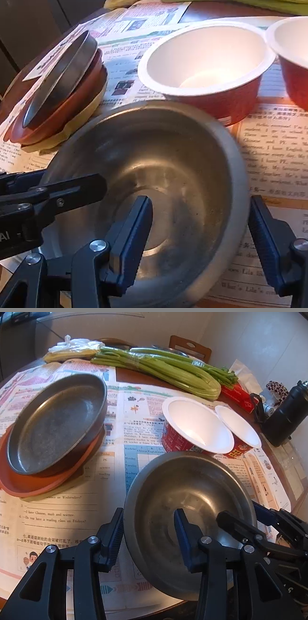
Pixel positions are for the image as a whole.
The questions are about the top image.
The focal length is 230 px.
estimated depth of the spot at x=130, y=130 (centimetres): 16.7
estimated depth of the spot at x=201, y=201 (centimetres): 14.5
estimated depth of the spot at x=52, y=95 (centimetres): 19.5
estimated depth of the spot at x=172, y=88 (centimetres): 14.4
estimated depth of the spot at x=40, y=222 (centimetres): 9.6
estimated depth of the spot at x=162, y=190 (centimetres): 16.3
